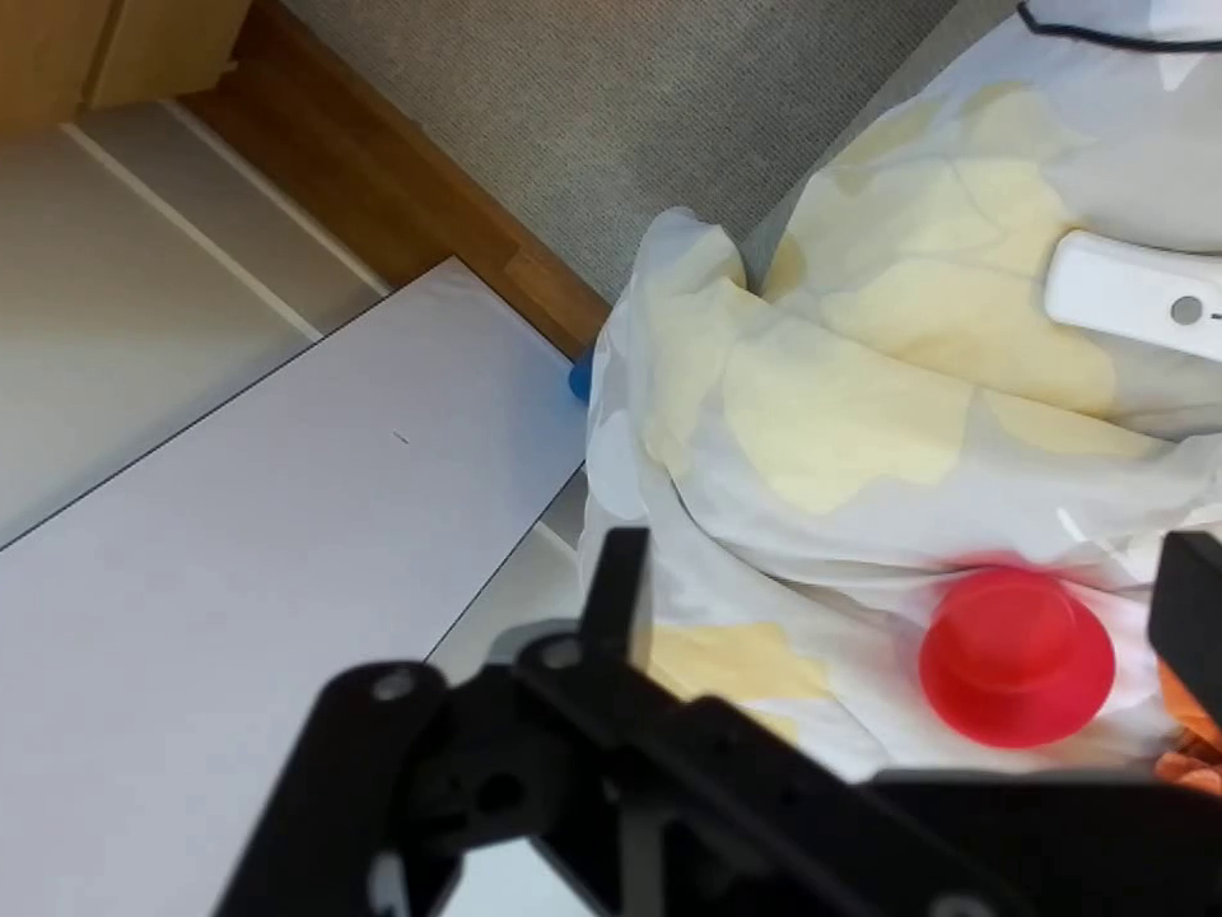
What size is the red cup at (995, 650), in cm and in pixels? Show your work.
True size ≈ 11.5 cm
Opposite edges: (932, 622), (1104, 700)
Size in the image = sqrt((1104 - 932)^2 + (700 - 622)^2) = 189 px
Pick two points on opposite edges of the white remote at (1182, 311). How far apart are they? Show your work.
True size ≈ 5.0 cm
Opposite edges: (1178, 351), (1190, 255)
Size in the image = sqrt((1190 - 1178)^2 + (351 - 255)^2) = 97 px
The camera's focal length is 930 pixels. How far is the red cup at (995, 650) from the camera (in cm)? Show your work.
Depth = focal length * true size / size in the image = 930 * 11.5 / 189 = 56.6 cm
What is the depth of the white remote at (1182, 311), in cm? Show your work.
Depth = focal length * true size / size in the image = 930 * 5.0 / 97 = 47.9 cm
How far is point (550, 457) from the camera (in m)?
1.32
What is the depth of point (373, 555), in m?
1.04
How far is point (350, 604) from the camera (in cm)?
99.0
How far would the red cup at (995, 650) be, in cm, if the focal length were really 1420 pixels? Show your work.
Depth = focal length * true size / size in the image = 1420 * 11.5 / 189 = 86.4 cm
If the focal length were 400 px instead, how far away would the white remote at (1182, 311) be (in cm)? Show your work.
Depth = focal length * true size / size in the image = 400 * 5.0 / 97 = 20.6 cm
